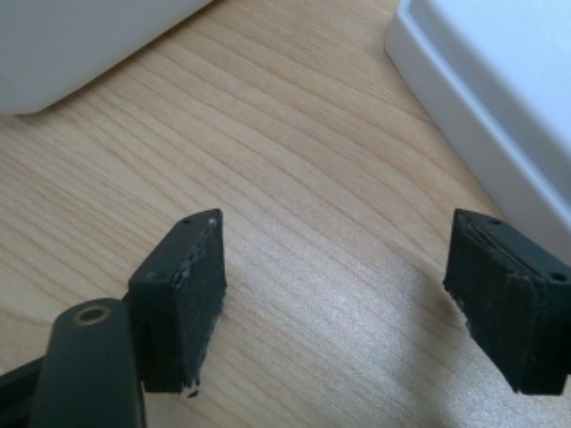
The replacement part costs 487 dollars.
Q1. Give the depth of the white lid at pixel x=568, y=81 relative to the camera.
A1. Approx. 11.1 cm.

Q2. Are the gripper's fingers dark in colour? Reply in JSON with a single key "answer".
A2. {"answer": "yes"}

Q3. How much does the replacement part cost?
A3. The replacement part costs 487 dollars.

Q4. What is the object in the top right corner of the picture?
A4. It is a white, smooth object with a raised edge, possibly a plastic box or tray.

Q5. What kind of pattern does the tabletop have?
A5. Wood grain lines

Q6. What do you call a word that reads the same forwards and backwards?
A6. A palindrome

